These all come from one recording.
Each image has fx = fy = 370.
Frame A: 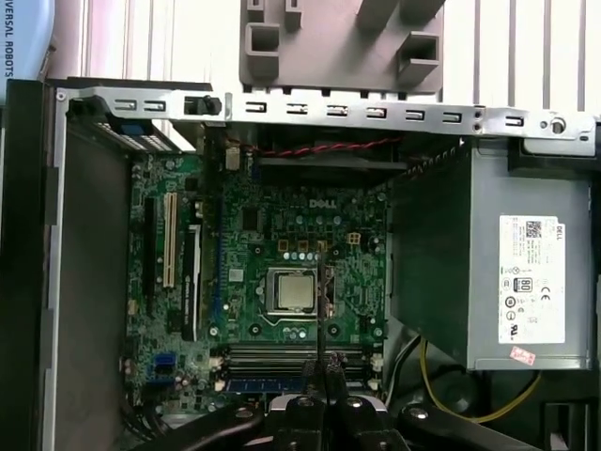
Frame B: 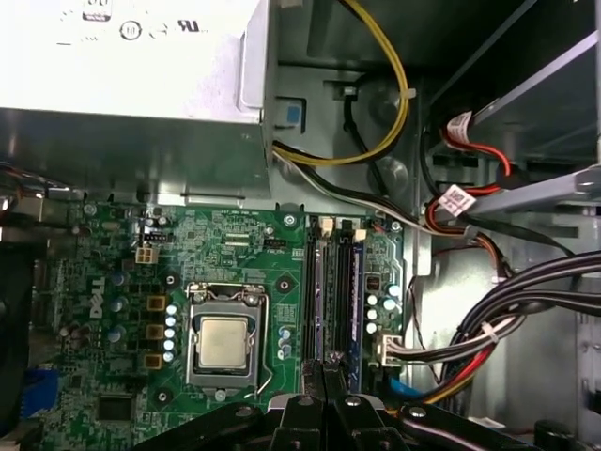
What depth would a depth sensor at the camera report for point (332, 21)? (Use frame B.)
It's about 214 mm away.
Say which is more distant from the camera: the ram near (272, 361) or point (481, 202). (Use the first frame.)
The ram near (272, 361), I'd say.
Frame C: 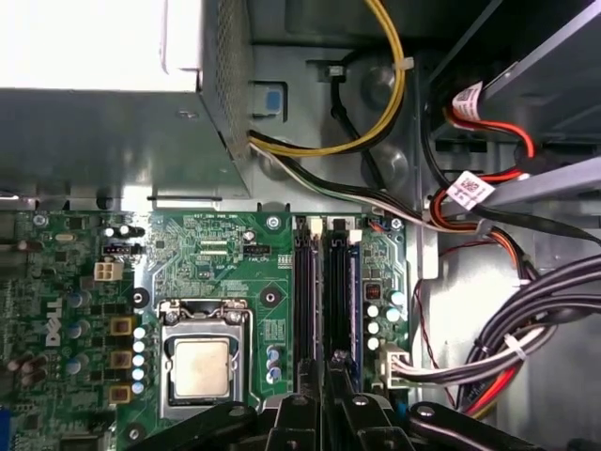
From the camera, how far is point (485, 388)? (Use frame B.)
271 mm.
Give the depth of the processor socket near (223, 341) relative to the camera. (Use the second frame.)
239 mm or so.
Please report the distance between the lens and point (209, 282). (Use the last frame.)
214 mm or so.
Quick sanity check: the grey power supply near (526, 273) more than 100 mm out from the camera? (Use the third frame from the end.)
Yes.
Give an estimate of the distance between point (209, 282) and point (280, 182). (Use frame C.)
About 73 mm, straight-line.
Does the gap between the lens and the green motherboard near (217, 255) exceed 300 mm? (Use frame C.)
No.
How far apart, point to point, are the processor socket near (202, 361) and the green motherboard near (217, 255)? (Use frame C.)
I'd say 60 mm.
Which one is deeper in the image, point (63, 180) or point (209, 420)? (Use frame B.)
Point (63, 180), by depth.
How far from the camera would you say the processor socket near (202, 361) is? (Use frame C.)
Depth: 206 mm.
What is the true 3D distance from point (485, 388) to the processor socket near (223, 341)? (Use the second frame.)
Approximately 193 mm.
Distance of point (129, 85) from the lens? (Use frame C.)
The camera is 77 mm from point (129, 85).
